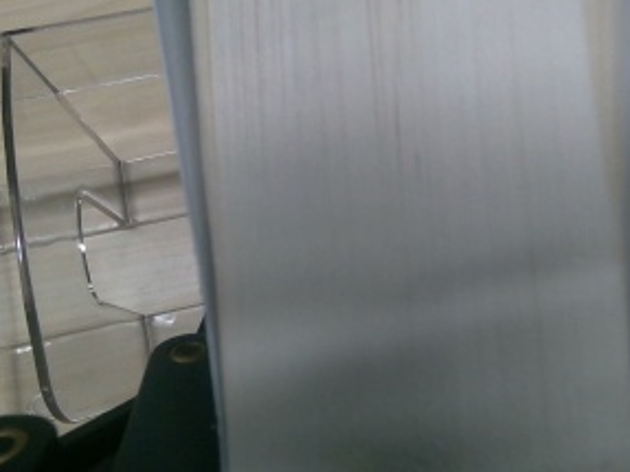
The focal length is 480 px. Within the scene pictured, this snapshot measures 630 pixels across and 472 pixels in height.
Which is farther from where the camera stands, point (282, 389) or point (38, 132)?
point (38, 132)

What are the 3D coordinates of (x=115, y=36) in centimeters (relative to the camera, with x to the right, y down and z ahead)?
(-7.9, -7.9, 18.7)

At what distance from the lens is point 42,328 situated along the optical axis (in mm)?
149

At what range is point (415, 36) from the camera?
0.058 m

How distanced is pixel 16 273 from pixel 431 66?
0.291m

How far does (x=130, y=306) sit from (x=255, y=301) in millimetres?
241

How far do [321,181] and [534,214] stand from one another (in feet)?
0.085

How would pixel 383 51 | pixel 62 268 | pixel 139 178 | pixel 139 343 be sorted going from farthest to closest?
pixel 139 178 > pixel 139 343 > pixel 62 268 > pixel 383 51

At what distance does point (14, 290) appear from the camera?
27.3 centimetres

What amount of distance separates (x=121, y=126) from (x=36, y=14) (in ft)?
0.346

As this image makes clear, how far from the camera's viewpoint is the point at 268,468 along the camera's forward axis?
58 millimetres

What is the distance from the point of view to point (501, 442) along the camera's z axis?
58 mm

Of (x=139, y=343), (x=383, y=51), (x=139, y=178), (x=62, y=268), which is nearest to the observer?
(x=383, y=51)

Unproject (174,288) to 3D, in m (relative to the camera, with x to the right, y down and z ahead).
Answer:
(-0.083, 0.031, 0.279)

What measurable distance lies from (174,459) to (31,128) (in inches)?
6.34

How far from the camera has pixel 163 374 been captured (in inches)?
3.22

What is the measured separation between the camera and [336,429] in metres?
0.058

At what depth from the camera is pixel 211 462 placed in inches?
2.44

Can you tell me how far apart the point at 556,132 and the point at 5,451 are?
0.274 feet

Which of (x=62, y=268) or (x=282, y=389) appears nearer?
(x=282, y=389)

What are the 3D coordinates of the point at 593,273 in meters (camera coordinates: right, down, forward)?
(0.034, 0.005, 0.058)

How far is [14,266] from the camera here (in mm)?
276

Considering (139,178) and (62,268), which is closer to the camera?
(62,268)
